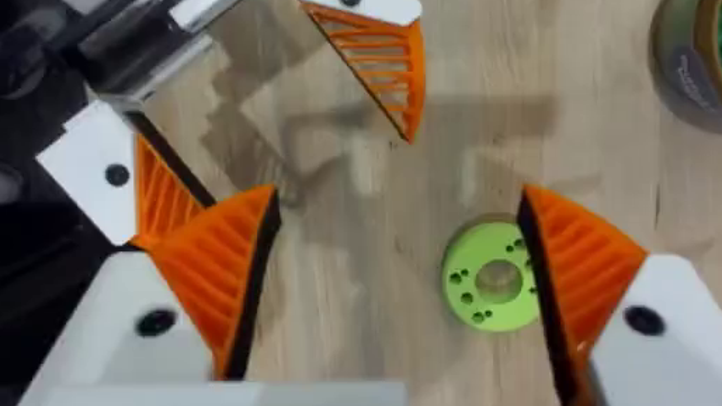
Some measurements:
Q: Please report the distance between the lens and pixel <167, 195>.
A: Roughly 23.9 centimeters.
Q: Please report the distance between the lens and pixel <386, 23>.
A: Roughly 22.1 centimeters.
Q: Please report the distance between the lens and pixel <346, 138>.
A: Roughly 40.9 centimeters.
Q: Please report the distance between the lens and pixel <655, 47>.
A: Roughly 36.9 centimeters.
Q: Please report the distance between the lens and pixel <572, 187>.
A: Roughly 40.3 centimeters.
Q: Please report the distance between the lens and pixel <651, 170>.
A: Roughly 39.5 centimeters.
